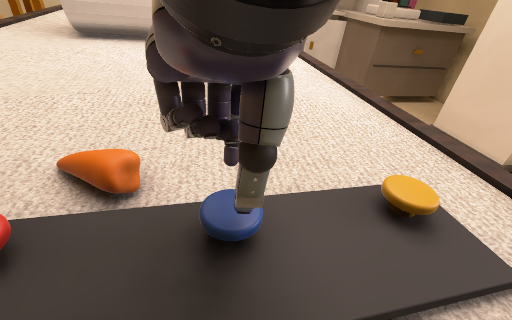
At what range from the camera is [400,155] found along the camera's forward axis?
0.394 meters

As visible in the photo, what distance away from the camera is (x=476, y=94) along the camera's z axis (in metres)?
1.769

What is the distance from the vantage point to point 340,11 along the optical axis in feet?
9.447

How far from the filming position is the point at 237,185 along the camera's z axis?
158 mm

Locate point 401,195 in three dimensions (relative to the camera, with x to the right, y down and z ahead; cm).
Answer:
(13.8, 3.4, 24.9)

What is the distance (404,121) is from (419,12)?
293.1cm

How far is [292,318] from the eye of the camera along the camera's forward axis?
0.171 m

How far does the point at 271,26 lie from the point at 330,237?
0.201m

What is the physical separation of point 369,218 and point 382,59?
9.044 ft

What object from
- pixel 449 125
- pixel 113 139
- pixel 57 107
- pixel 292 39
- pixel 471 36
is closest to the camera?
pixel 292 39

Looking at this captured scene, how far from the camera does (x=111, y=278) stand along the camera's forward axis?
181 millimetres

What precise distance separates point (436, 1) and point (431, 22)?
2.296 feet

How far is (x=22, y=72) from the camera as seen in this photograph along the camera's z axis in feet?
1.726

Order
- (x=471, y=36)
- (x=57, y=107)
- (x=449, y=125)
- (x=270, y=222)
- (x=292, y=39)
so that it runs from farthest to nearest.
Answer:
1. (x=471, y=36)
2. (x=449, y=125)
3. (x=57, y=107)
4. (x=270, y=222)
5. (x=292, y=39)

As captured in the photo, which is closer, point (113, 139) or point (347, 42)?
point (113, 139)

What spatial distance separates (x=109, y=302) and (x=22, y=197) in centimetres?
16.4

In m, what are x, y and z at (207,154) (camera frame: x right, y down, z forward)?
(-0.064, -0.007, 0.345)

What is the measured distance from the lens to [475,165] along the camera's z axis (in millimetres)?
371

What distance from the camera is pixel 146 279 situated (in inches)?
7.21

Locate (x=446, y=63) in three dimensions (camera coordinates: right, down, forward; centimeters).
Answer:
(200.8, -101.7, 276.2)

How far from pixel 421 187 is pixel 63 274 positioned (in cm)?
31.4

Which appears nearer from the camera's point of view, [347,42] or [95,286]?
[95,286]

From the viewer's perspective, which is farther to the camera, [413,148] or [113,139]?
[413,148]
